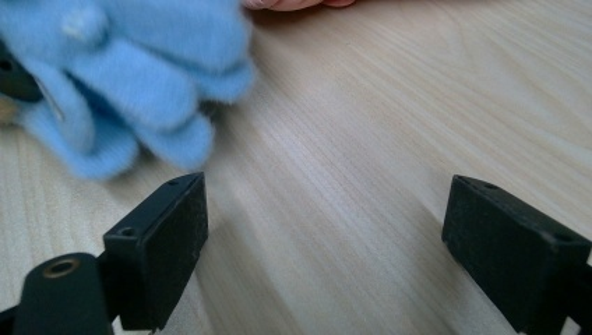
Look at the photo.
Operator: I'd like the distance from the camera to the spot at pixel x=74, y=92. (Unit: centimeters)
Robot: It's about 8.9 cm away.
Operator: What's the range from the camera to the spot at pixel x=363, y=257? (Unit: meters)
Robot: Roughly 0.100 m.
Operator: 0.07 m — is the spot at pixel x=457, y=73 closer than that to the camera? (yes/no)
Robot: no
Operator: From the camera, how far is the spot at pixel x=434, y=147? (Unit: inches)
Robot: That's 4.7 in.
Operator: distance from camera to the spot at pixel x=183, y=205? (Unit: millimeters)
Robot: Somewhere near 74 mm.
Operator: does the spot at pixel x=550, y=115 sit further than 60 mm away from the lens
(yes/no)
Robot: yes
